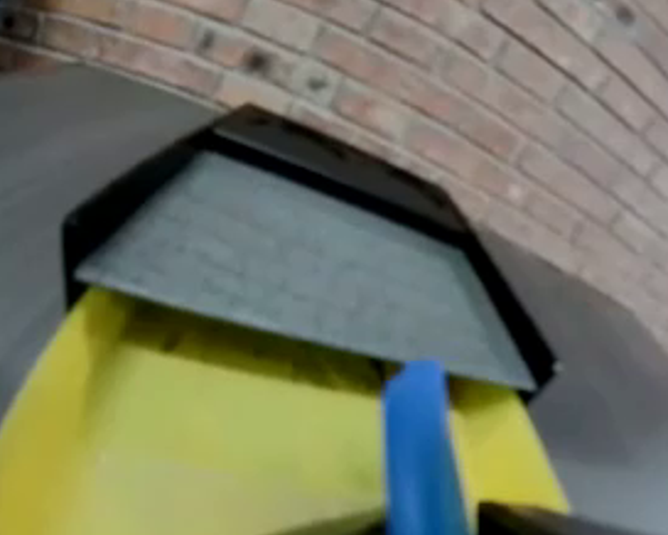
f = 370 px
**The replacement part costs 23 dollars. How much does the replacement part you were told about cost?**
It costs 23 dollars.

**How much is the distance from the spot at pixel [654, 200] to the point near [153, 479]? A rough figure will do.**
Around 80 cm

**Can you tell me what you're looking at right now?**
I see a grey panel with a black frame above a big yellow object, with a blue upright piece in front and a brick wall behind a grey surface.

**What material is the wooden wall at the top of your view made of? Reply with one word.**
Brick

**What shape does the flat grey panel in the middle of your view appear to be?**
It looks roughly like a trapezoid.

